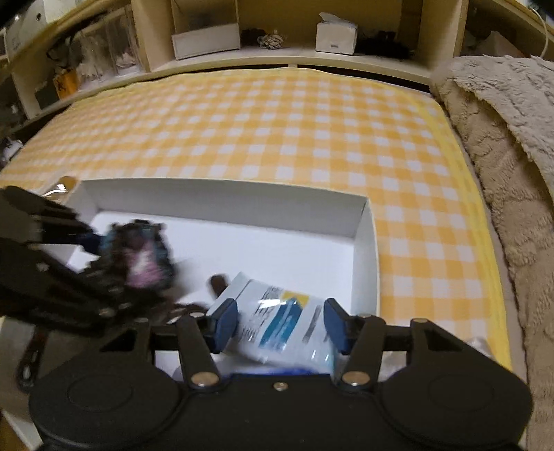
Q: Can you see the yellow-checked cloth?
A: Yes.
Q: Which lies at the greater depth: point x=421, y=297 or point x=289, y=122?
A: point x=289, y=122
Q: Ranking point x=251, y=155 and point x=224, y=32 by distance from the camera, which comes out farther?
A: point x=224, y=32
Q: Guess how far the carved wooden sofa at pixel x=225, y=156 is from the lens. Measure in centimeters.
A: Not found.
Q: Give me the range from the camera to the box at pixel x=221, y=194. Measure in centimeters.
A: 21.6
